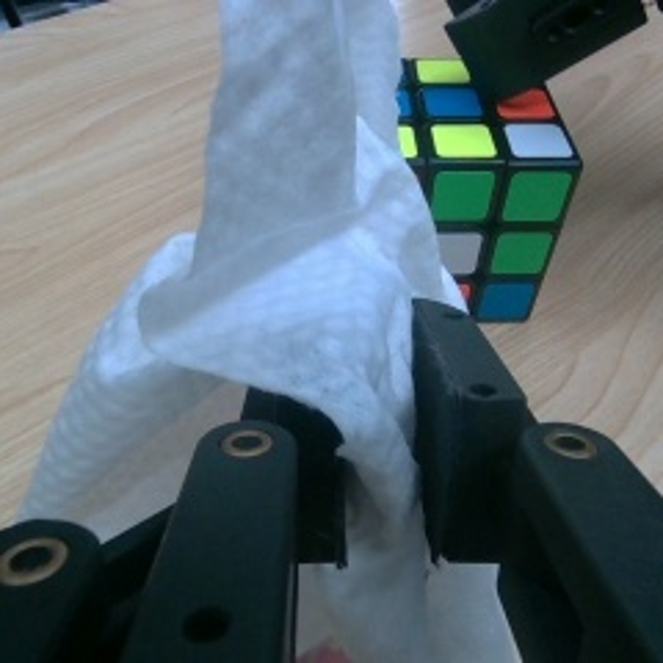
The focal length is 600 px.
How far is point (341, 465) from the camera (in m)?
0.08
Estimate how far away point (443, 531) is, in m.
0.08
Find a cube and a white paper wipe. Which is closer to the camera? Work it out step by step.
Cube: pixel (490, 156), depth ≈ 14.1 cm
White paper wipe: pixel (266, 305), depth ≈ 8.8 cm
Depths: 8.8 < 14.1
Answer: white paper wipe
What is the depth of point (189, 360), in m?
0.09
